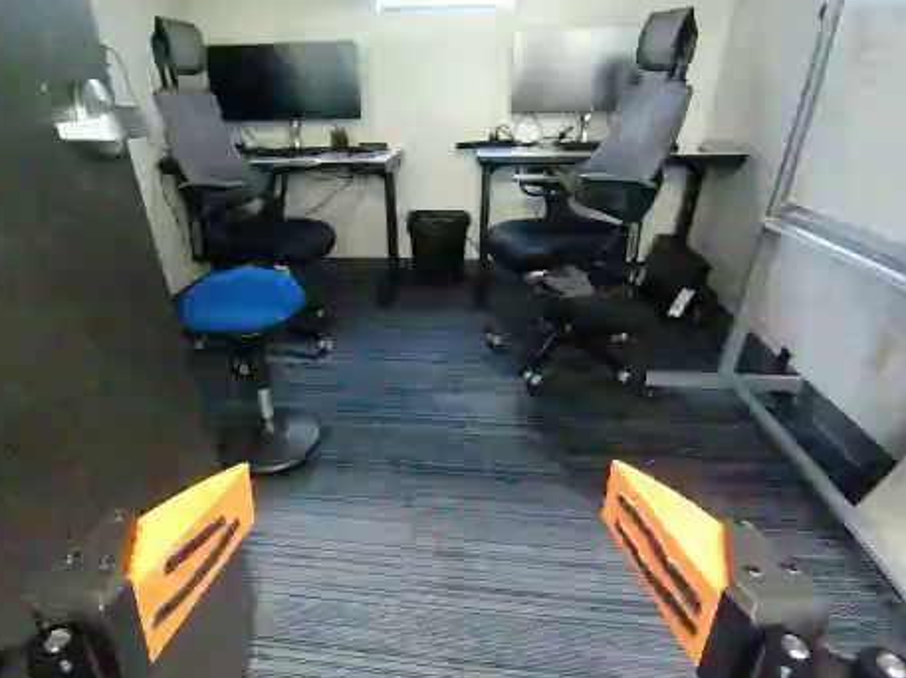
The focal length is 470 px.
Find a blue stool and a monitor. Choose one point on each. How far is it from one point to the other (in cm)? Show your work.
Blue stool: at (238, 304), depth ≈ 120.8 cm
Monitor: at (284, 80), depth ≈ 245.1 cm
Gap in the image plane ≈ 136.3 cm
Depth gap = 245.1 − 120.8 = 124.3 cm
Straight-line distance = √(gap in the image plane² + depth gap²) = √(136.3² + 124.3²) = 184.5 cm
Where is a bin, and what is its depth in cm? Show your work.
Pixel: (437, 230)
Edge pixels: (411, 246), (464, 246)
Apparent span = 464 − 411 = 53 px
Real span ≈ 31.7 cm
Depth = focal length × real span / apparent span = 470 × 31.7 / 53 = 281.1 cm
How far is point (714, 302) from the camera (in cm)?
235.6
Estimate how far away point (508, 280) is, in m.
2.898
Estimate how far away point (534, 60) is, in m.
2.321
